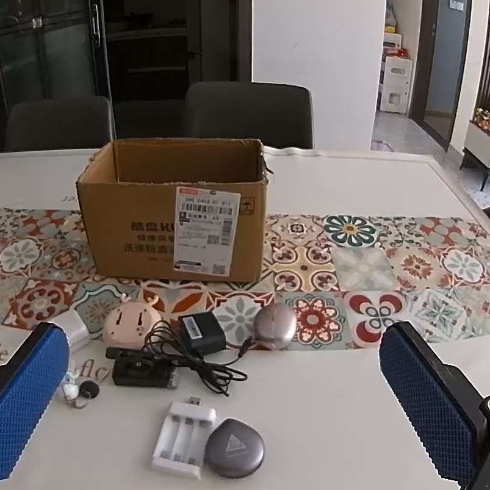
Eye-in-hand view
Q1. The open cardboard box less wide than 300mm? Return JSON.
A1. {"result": true}

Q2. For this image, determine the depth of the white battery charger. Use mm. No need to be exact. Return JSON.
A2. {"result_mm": 320}

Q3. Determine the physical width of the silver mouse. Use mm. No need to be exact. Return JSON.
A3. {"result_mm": 48}

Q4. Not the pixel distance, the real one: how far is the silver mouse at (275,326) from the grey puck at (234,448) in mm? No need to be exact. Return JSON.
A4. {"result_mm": 155}

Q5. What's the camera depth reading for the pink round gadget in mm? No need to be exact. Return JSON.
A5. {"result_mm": 409}

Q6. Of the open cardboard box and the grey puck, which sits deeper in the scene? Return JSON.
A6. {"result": "open cardboard box"}

